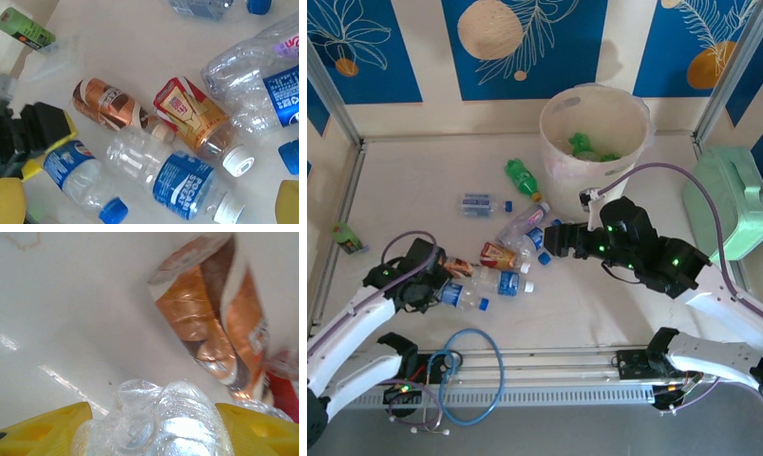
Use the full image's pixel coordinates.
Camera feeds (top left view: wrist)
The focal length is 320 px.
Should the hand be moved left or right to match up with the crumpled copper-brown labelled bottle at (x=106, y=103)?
left
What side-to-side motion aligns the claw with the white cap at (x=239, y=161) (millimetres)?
right 92 millimetres
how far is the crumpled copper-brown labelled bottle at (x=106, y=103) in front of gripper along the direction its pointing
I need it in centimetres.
about 30.8 centimetres
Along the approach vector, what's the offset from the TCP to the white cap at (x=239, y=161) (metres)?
about 0.182 metres
